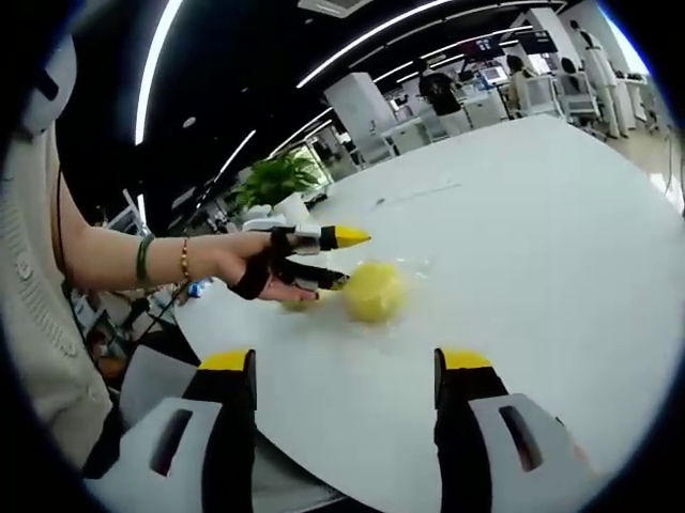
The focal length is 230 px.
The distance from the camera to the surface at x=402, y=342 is 23 cm.
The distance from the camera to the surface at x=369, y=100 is 445 cm.
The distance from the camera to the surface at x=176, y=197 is 466 cm.
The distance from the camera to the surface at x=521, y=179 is 32 cm.
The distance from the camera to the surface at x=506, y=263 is 22 cm.
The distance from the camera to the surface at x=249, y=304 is 55 cm.
